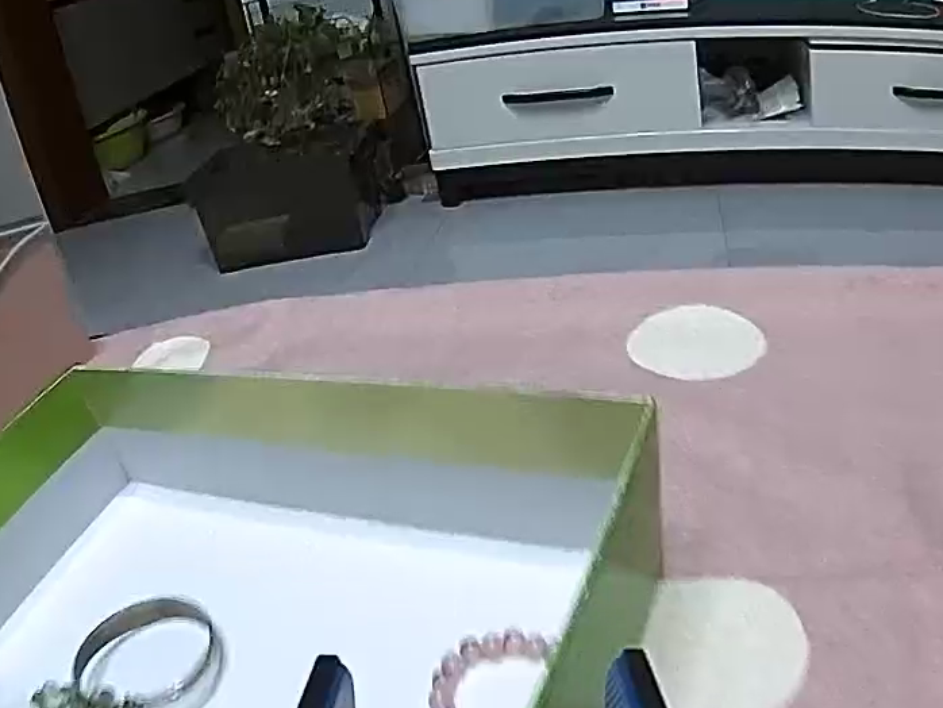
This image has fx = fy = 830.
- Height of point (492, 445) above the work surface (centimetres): 4.9
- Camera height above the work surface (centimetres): 22.8
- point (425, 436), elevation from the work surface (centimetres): 5.0
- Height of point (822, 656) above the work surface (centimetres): 0.0
